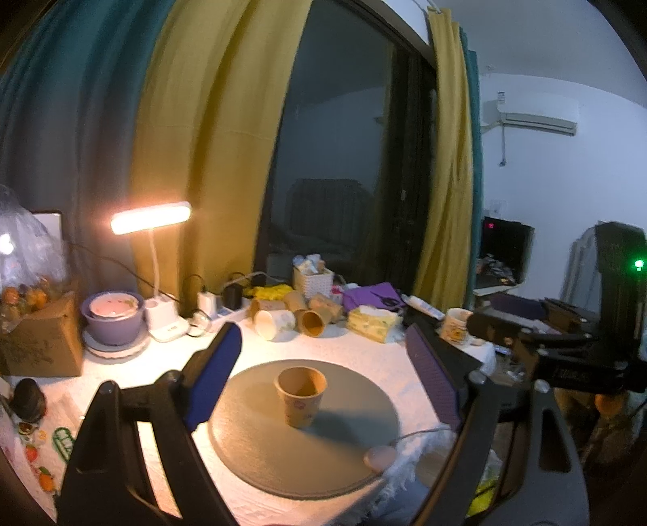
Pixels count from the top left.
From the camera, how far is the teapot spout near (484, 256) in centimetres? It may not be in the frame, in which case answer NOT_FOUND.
NOT_FOUND
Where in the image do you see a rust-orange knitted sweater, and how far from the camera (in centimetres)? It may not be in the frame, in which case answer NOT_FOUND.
NOT_FOUND
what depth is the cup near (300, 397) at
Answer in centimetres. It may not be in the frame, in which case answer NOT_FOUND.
29.9 cm
